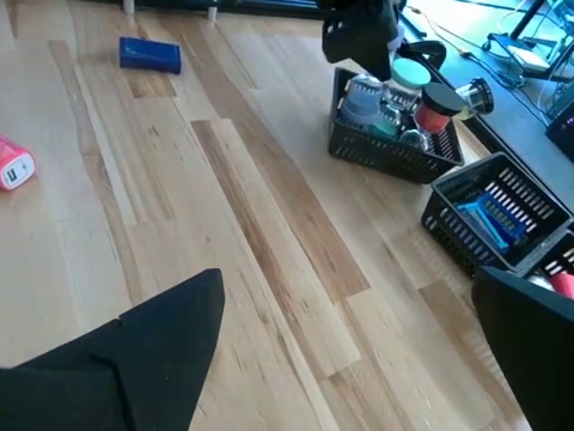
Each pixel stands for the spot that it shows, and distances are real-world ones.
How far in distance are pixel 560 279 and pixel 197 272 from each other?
13.84 inches

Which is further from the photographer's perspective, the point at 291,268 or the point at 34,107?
the point at 34,107

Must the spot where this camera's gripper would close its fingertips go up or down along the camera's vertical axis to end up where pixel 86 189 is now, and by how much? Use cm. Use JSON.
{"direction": "up", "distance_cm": 3.9}

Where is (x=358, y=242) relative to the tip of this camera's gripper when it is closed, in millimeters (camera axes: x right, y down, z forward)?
(50, 8, 263)

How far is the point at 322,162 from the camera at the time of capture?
428mm

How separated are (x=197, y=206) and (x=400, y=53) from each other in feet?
1.60

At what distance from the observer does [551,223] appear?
417 millimetres

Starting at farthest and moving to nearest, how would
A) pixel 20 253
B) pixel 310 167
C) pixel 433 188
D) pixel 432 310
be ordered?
pixel 310 167 → pixel 433 188 → pixel 432 310 → pixel 20 253

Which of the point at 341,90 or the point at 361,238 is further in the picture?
the point at 341,90

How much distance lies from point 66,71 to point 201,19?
20.9 centimetres

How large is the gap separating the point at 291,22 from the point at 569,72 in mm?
3538

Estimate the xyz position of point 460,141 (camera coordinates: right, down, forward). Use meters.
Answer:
(0.253, -0.107, 0.540)

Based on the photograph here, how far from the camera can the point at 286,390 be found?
27.0cm

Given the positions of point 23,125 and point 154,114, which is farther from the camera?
point 154,114

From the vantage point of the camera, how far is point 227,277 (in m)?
0.31

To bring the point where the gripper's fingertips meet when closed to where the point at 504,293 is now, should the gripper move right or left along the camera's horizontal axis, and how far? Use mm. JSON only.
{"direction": "right", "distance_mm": 32}

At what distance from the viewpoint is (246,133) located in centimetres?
42.1

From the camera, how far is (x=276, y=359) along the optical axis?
0.28m

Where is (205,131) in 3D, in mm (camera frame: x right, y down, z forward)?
(-83, -87, 405)

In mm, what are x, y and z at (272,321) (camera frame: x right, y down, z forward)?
(-11, 81, 298)

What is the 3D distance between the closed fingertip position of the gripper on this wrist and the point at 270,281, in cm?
21.7

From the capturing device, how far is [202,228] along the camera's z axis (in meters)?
0.33

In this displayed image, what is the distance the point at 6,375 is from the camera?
4.3 cm

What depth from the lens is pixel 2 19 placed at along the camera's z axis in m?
0.42

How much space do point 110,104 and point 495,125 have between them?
2595mm

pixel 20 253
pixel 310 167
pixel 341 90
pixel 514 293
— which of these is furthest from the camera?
pixel 341 90
